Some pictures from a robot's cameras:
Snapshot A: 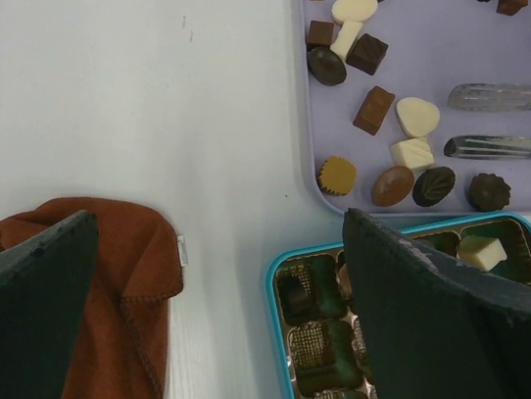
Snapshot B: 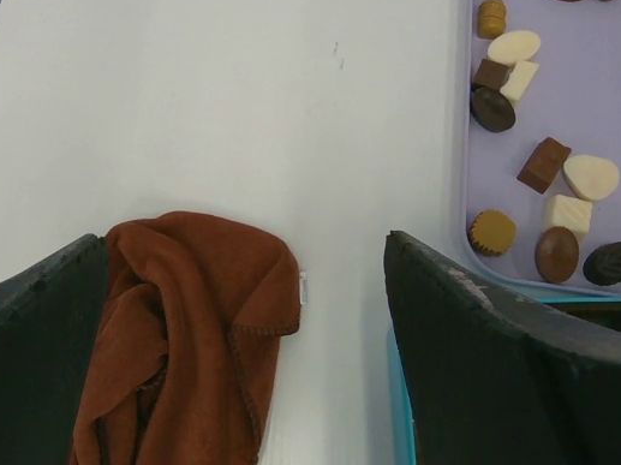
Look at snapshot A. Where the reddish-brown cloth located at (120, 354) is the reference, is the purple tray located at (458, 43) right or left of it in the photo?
right
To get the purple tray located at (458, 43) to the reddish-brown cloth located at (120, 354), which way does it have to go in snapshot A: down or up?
down
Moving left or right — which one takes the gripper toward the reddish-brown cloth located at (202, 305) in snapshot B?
left
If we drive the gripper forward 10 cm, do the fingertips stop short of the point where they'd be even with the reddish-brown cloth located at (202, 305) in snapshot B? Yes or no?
no
